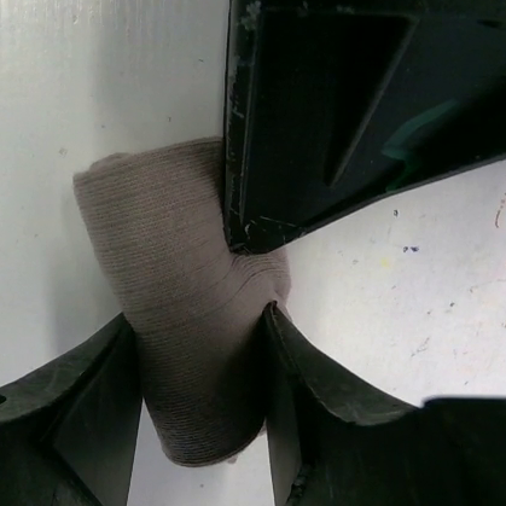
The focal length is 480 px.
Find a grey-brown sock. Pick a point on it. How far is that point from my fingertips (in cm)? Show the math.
Where the fingertips would meet: at (202, 313), depth ≈ 14.9 cm
Grey-brown sock: at (192, 298), depth ≈ 12.2 cm
Forward = object depth - fingertip depth = 12.2 - 14.9 = -2.7 cm
Right of the fingertips ≈ -0.2 cm
Down from the fingertips ≈ -0.7 cm
Distance = sqrt(forward^2 + right^2 + down^2) = sqrt((-2.7)^2 + (-0.2)^2 + (-0.7)^2) = 2.8 cm
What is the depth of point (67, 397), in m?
0.077
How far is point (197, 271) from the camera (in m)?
0.121
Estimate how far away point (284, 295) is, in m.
0.157
